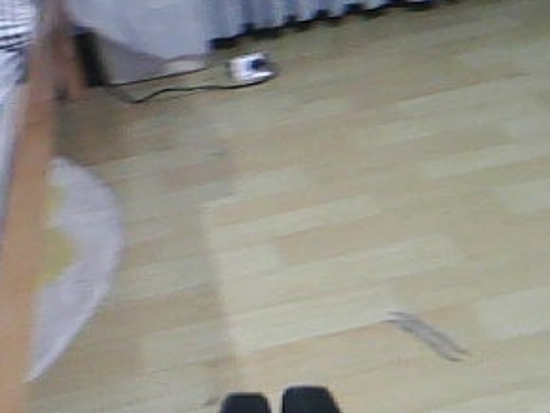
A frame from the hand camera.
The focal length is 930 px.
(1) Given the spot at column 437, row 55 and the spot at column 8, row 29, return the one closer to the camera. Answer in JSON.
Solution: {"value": "spot at column 8, row 29"}
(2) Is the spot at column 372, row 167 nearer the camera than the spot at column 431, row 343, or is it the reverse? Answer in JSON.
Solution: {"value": "spot at column 431, row 343"}
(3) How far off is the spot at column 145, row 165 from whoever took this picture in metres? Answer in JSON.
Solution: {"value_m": 2.41}
